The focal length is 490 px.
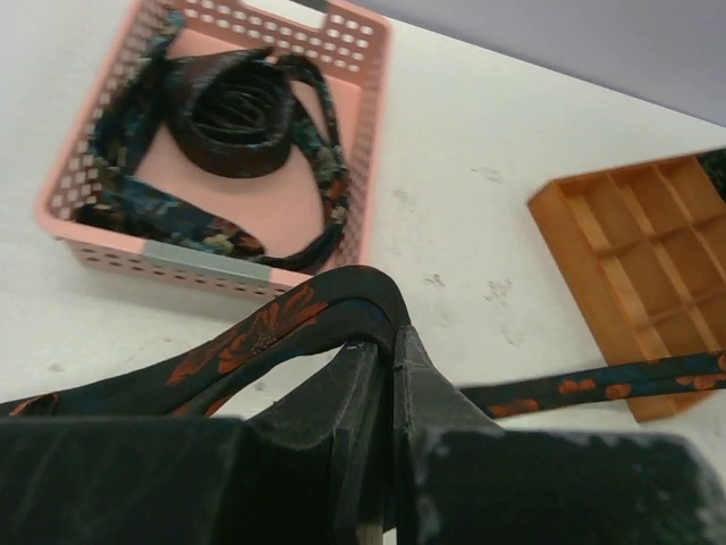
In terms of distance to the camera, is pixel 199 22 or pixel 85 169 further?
pixel 199 22

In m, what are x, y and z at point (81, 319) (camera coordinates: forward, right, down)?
(0.372, -0.203, 0.034)

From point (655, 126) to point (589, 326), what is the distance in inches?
14.93

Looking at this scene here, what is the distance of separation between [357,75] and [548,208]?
9.65 inches

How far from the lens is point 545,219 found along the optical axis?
52.2 centimetres

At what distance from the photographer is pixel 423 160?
52.7 cm

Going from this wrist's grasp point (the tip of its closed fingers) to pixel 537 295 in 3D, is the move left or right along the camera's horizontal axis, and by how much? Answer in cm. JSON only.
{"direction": "right", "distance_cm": 17.3}

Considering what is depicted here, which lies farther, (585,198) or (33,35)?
(585,198)

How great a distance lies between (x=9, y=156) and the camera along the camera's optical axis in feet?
1.33

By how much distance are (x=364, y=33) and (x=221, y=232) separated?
0.823ft

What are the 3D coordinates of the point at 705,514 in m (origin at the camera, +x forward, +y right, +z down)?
(0.028, 0.021, 0.015)

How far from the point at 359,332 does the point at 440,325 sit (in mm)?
328

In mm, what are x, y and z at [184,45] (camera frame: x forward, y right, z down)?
(479, -167, -213)

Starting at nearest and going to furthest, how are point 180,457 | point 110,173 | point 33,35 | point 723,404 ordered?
point 180,457 → point 110,173 → point 33,35 → point 723,404

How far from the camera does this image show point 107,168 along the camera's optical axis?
0.35 meters

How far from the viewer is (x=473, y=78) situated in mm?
605

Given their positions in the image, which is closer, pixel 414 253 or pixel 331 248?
pixel 331 248

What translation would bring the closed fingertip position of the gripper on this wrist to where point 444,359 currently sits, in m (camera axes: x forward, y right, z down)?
(0.287, 0.065, 0.059)

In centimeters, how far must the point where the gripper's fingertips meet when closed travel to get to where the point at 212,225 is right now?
26.6

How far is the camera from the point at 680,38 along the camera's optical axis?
603 mm

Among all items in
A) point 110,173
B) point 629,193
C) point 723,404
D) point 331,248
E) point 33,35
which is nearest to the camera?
point 110,173

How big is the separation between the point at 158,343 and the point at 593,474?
388 mm

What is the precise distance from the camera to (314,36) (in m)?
0.49

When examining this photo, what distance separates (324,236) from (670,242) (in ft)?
1.42

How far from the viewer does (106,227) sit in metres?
0.36

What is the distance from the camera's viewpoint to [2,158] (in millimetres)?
404

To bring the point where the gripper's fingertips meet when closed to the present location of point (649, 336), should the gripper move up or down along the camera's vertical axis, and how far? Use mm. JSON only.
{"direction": "down", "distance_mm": 52}
